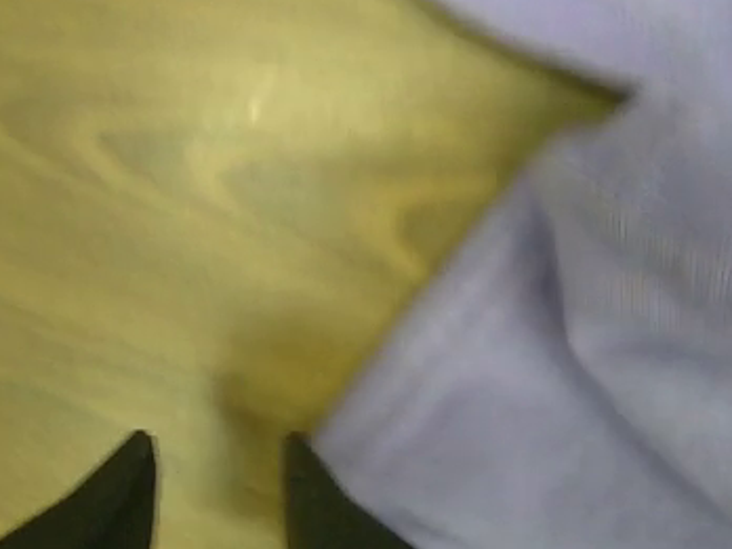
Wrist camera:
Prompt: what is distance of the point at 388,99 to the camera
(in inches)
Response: roughly 6.4 in

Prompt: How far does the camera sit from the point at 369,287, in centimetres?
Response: roughly 16.7 cm

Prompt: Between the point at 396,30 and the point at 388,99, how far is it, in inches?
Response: roughly 0.5 in

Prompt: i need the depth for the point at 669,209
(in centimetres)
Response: roughly 15.0 cm

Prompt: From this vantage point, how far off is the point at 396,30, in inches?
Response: roughly 6.4 in

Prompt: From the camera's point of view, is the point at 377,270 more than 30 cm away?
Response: no

